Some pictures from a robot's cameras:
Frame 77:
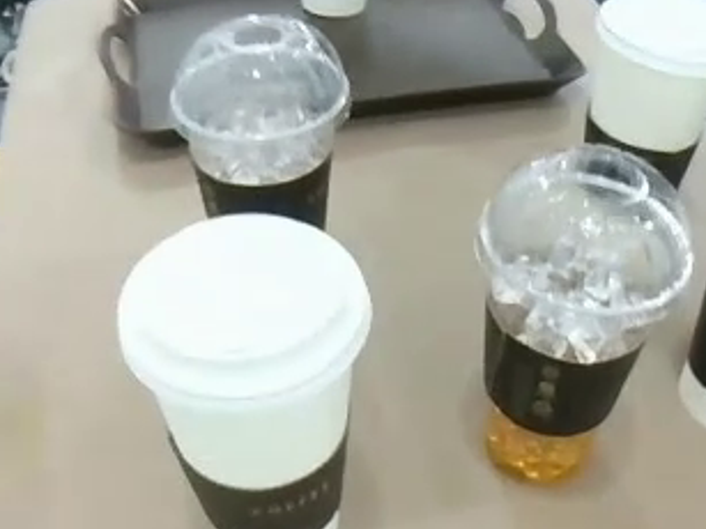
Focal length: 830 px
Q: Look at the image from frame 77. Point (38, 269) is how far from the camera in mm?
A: approximately 539 mm
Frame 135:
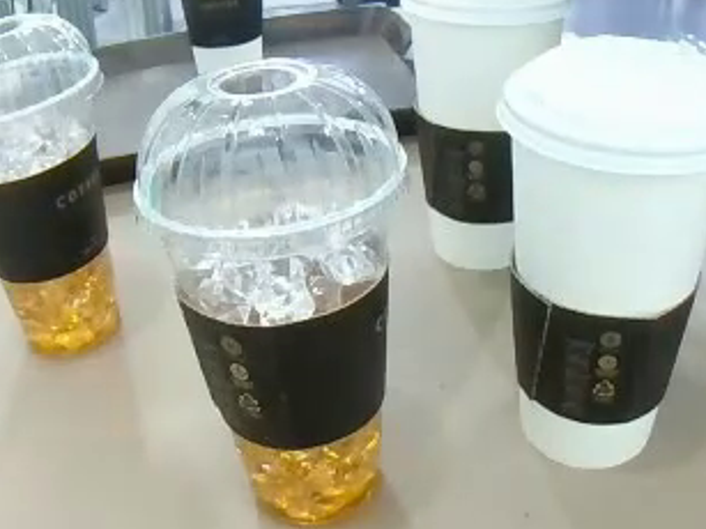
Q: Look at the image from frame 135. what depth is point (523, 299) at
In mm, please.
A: approximately 321 mm
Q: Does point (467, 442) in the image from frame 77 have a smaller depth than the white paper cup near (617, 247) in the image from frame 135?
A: no
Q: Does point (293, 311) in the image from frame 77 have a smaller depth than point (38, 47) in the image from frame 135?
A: yes
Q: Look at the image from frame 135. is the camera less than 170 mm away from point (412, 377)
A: no
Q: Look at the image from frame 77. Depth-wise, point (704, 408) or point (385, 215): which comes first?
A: point (704, 408)
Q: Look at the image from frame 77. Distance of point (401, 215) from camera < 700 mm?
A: yes
